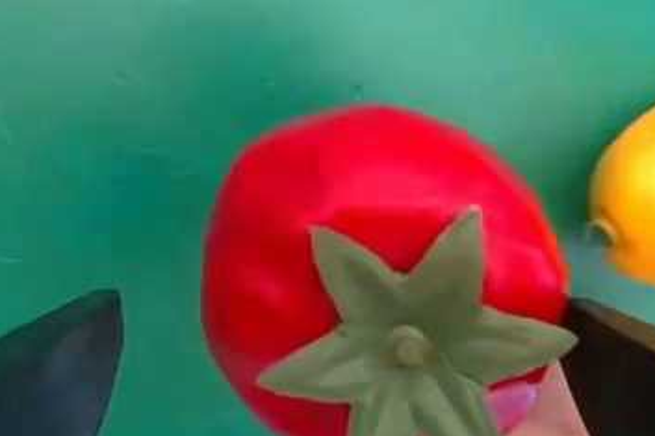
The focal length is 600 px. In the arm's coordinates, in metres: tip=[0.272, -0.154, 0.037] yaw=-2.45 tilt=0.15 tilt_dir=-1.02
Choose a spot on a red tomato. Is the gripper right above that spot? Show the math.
Red tomato: at (366, 171)
Going straight down, the gripper lands at: (347, 319)
Gap right in the picture ~ 0.000 m
Gap up in the picture ~ 0.028 m
Picture right, in the arm's axes = (cos(yaw), sin(yaw)) = (cos(-2.45), sin(-2.45)) = (-0.770, -0.638)
Picture up, in the arm's axes = (-sin(yaw), cos(yaw)) = (0.638, -0.770)
Move = gap right * picture right + gap up * picture up = 0.000 * (-0.770, -0.638) + 0.028 * (0.638, -0.770) = (0.018, -0.022) m
Target = tip + move = (0.272, -0.154) + (0.018, -0.022) = (0.290, -0.176) m
Distance to move = sqrt(0.018**2 + (-0.022)**2) = 0.028 m
Lined up (within 0.02 m)? 0.028 >= 0.02, so no
